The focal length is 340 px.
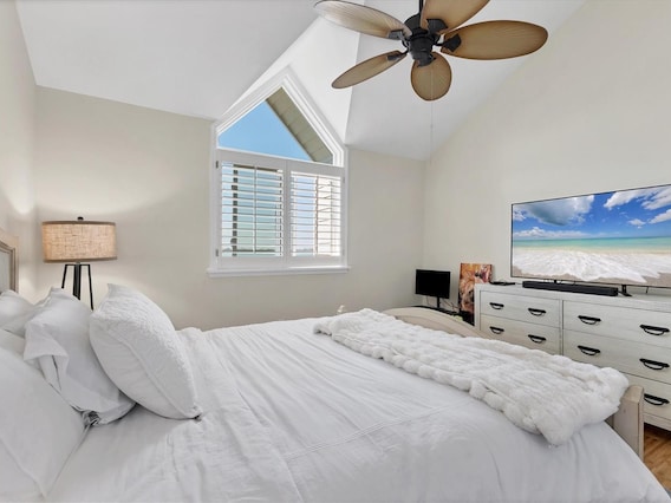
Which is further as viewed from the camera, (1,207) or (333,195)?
(333,195)

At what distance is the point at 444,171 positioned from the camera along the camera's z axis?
4.04m

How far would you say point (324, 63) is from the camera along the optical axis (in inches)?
126

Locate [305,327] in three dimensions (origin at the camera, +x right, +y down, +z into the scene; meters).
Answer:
(-0.19, 0.48, 2.13)

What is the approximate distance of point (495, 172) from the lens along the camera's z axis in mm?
3500

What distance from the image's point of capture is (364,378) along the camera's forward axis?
1.28m

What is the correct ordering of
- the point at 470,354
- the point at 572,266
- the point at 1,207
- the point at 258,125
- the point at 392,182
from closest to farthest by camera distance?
the point at 470,354 → the point at 1,207 → the point at 572,266 → the point at 258,125 → the point at 392,182

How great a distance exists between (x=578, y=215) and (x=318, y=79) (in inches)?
103

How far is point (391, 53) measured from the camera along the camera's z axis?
1.78 metres

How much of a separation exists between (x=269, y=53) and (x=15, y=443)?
276cm

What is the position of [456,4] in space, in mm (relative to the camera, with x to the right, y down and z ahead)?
(488, -997, 1368)

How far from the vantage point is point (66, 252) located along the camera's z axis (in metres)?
2.04

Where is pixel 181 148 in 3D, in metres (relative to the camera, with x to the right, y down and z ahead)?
(-1.29, -0.87, 2.84)

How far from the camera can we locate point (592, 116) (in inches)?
110

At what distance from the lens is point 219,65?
2.63 meters

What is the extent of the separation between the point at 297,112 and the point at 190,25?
4.69 feet

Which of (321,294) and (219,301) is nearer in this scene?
(219,301)

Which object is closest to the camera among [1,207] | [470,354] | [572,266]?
[470,354]

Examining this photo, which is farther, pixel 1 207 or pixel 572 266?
pixel 572 266

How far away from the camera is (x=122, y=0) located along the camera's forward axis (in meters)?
2.11

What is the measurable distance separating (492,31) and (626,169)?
190 centimetres

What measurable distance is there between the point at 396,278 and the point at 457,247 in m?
0.78

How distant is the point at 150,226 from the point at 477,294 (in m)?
2.92
